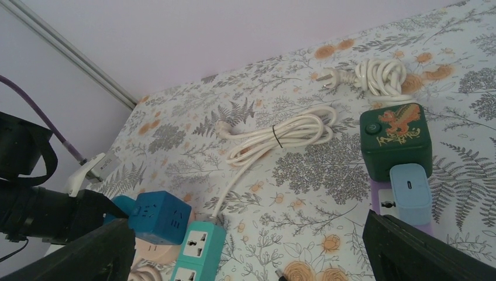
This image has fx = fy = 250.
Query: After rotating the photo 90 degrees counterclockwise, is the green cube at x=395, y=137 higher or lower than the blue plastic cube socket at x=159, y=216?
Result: higher
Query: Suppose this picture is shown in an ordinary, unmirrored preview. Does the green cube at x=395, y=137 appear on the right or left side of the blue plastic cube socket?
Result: right
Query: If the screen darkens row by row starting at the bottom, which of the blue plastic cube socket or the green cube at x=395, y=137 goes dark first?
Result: the blue plastic cube socket
